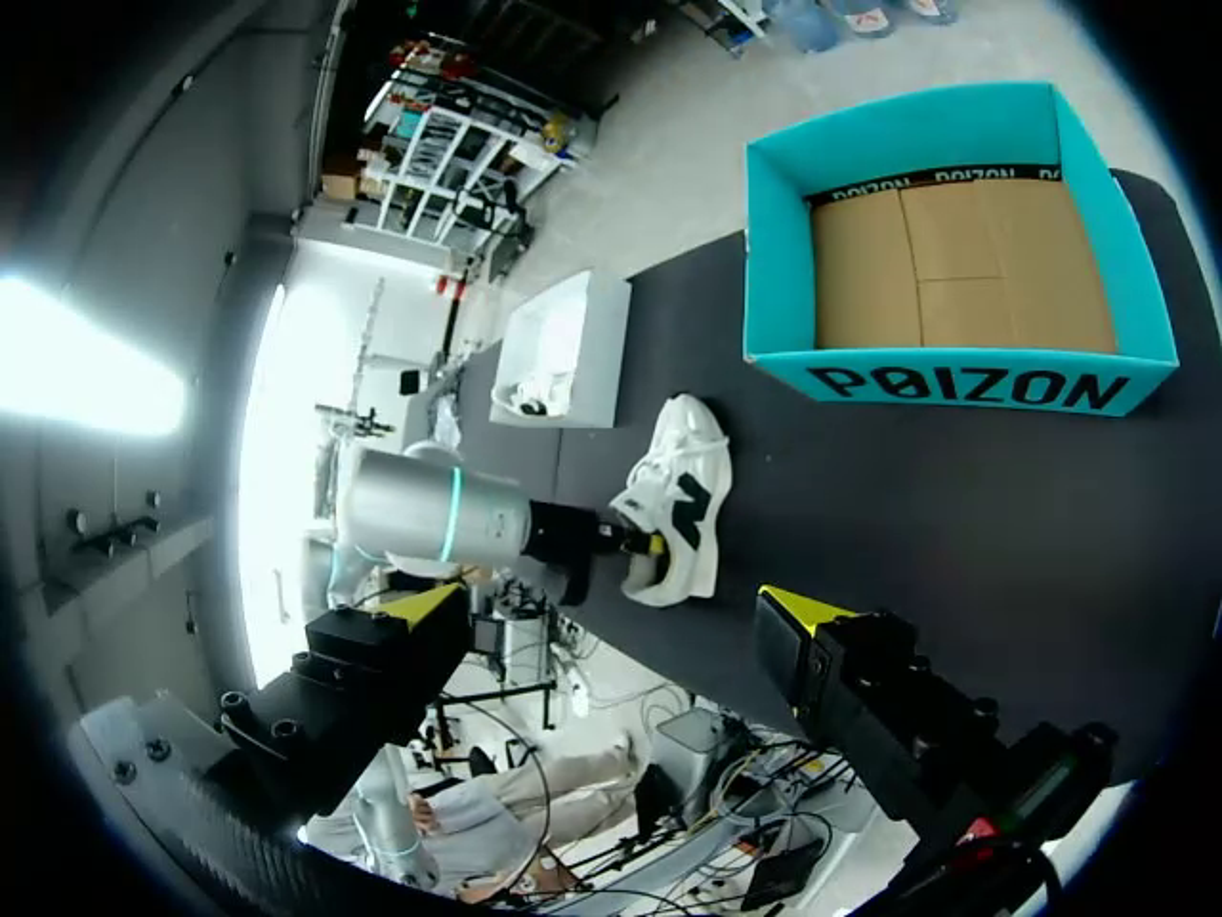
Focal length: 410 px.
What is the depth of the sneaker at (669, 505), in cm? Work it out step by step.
Physical size ≈ 27.7 cm
Opposite edges: (654, 604), (686, 396)
Size in the image = √((686 − 654)² + (604 − 396)²) = 210 px
Depth = focal length × physical size ÷ size in the image = 410 × 27.7 ÷ 210 = 54.1 cm
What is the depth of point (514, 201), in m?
3.534
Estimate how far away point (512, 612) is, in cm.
219.9
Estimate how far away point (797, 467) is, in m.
0.449
